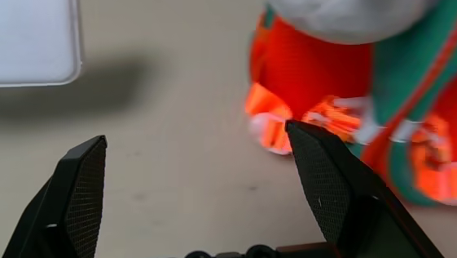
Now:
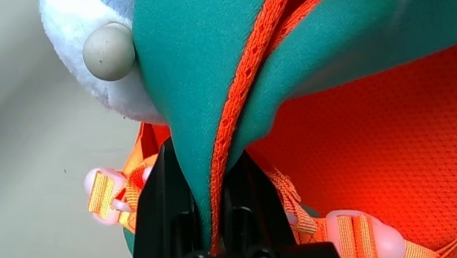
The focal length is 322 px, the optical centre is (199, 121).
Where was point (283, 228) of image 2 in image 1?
on the gripper
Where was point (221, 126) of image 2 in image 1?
moved
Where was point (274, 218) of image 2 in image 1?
on the gripper
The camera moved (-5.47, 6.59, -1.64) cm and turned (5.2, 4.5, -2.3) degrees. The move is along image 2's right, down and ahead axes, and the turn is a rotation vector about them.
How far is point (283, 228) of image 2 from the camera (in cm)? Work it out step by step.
Match in image 1: it moves with the camera, so can't triangulate
Depth by eye ≈ 8.0 cm
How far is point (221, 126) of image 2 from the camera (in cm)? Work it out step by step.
Match in image 1: it moved, so can't triangulate
Depth by eye ≈ 7.9 cm
